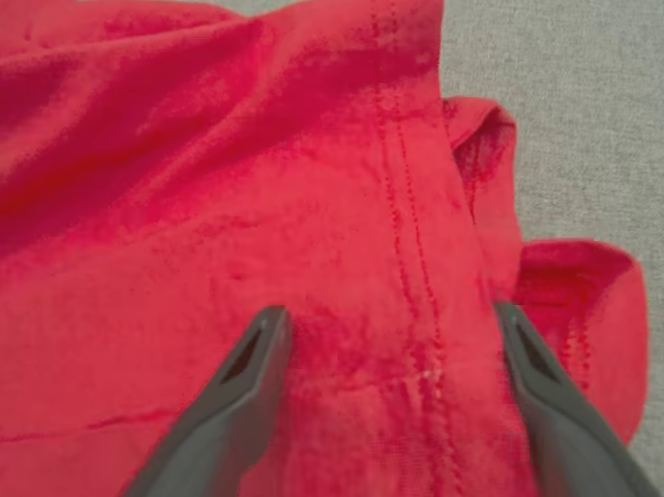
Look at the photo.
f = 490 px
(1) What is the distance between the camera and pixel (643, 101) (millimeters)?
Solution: 167 mm
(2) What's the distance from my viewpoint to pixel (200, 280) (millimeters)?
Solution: 128 mm
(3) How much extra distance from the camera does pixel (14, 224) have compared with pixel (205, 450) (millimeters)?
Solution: 73 mm
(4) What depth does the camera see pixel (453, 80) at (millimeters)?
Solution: 182 mm
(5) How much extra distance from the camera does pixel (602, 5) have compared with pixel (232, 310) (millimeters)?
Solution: 83 mm
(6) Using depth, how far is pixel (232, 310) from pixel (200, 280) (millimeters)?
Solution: 12 mm
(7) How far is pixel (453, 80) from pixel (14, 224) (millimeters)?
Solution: 149 mm
